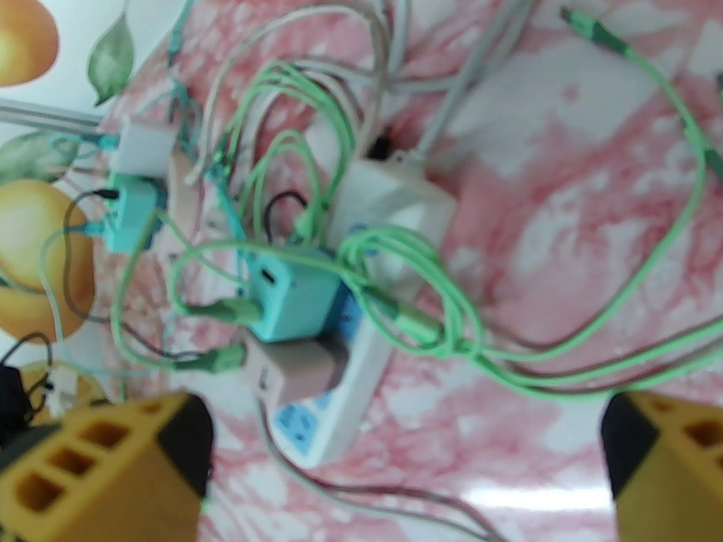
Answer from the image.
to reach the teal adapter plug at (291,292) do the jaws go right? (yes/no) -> no
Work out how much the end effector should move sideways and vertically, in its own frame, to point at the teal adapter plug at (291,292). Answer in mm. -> To center the teal adapter plug at (291,292) on the tool axis, the gripper moves 52 millimetres to the left and 35 millimetres down.
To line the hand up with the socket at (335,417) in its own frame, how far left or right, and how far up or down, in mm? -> In the gripper frame, pointing the fingers straight at the socket at (335,417) calls for a shift of 41 millimetres to the left and 118 millimetres down.
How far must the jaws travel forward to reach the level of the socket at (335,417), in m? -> Depth-wise, along the approach, the socket at (335,417) lies in front of the fingers by 0.090 metres.
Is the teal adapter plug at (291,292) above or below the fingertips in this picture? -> The teal adapter plug at (291,292) appears above the fingertips in the picture.
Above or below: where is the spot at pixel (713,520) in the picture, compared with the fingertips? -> In the picture, the spot at pixel (713,520) is below the fingertips.
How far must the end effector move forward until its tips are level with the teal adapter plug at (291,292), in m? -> The teal adapter plug at (291,292) lies ahead of the gripper tips, along the gripper axis, by 0.095 metres.
